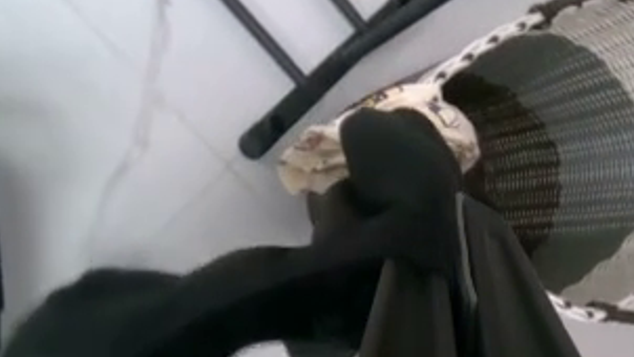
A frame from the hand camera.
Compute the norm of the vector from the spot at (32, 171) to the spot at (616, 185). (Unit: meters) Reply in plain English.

The spot at (32, 171) and the spot at (616, 185) sit about 0.779 meters from each other.

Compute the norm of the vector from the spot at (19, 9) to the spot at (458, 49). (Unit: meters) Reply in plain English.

The spot at (19, 9) and the spot at (458, 49) sit about 0.667 meters from each other.

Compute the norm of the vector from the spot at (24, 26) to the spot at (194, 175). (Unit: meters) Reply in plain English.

The spot at (24, 26) and the spot at (194, 175) sit about 0.271 meters from each other.

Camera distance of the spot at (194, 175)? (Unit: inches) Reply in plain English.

In this image, the depth of the spot at (194, 175) is roughly 37.4 inches.

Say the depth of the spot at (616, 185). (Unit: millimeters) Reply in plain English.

The spot at (616, 185) is at a depth of 943 millimeters.

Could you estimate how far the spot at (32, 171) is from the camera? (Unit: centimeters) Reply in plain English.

The spot at (32, 171) lies at roughly 87.0 centimeters from the camera.

